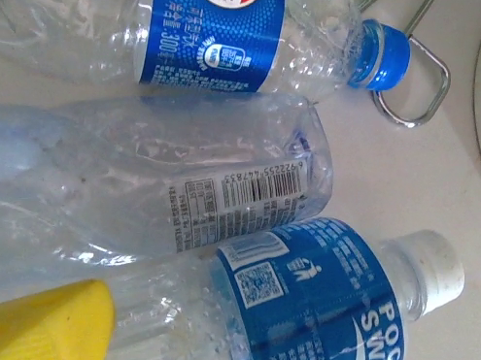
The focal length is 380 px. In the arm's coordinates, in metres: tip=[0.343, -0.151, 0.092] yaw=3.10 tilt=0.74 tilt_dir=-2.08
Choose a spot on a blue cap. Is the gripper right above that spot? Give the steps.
Blue cap: at (387, 56)
Spot straight below the gripper: (281, 291)
Gap right in the picture ≈ 0.056 m
Gap up in the picture ≈ 0.090 m
Picture right, in the arm's axes = (cos(yaw), sin(yaw)) = (cos(3.10), sin(3.10)) = (-0.999, 0.042)
Picture up, in the arm's axes = (-sin(yaw), cos(yaw)) = (-0.042, -0.999)
Move = gap right × picture right + gap up × picture up = 0.056 × (-0.999, 0.042) + 0.090 × (-0.042, -0.999) = (-0.060, -0.088) m
Target = tip + move = (0.343, -0.151) + (-0.060, -0.088) = (0.283, -0.239) m
Length of the move = √((-0.060)² + (-0.088)²) = 0.107 m
Lined up (within 0.02 m)? 0.107 ≥ 0.02, so no
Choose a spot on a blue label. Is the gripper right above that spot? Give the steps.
Blue label: at (325, 313)
Spot straight below the gripper: (281, 291)
Gap right in the picture ≈ 0.012 m
Gap up in the picture ≈ -0.006 m
Picture right, in the arm's axes = (cos(yaw), sin(yaw)) = (cos(3.10), sin(3.10)) = (-0.999, 0.042)
Picture up, in the arm's axes = (-sin(yaw), cos(yaw)) = (-0.042, -0.999)
Move = gap right × picture right + gap up × picture up = 0.012 × (-0.999, 0.042) + (-0.006) × (-0.042, -0.999) = (-0.012, 0.006) m
Target = tip + move = (0.343, -0.151) + (-0.012, 0.006) = (0.331, -0.145) m
Length of the move = √((-0.012)² + 0.006²) = 0.013 m
Lined up (within 0.02 m)? 0.013 < 0.02, so yes
